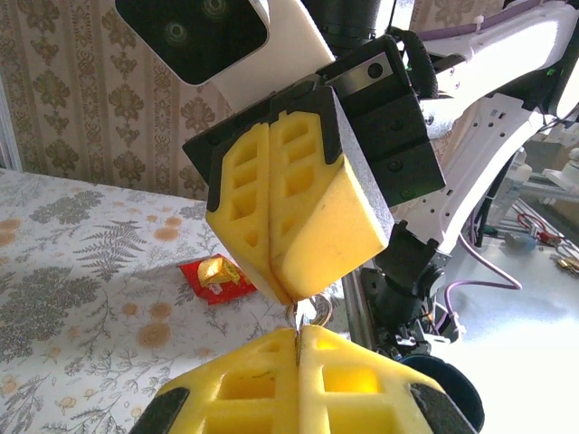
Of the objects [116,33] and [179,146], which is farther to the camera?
[179,146]

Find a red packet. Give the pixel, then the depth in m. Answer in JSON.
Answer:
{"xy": [213, 276], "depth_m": 0.512}

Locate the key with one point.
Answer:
[298,334]

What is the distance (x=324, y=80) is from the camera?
5.93 inches

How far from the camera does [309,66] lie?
15.3 cm

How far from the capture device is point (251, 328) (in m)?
0.469

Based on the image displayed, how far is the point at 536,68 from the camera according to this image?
344 mm

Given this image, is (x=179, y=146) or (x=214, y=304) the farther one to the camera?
(x=179, y=146)

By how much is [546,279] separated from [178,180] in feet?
2.616

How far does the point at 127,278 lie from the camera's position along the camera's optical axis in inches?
19.90

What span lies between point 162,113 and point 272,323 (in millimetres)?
472

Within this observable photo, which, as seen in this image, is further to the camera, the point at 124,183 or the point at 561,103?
the point at 124,183

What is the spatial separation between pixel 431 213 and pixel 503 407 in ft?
0.852

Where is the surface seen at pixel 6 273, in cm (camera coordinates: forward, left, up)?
(47.4, 38.8, -7.6)

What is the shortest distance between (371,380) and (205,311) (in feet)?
1.452

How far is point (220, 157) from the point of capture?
13.3 cm

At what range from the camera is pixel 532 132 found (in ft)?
1.301

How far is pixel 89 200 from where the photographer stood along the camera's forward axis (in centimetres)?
65.7

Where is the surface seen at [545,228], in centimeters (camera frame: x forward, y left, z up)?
(87.9, -63.6, -2.7)
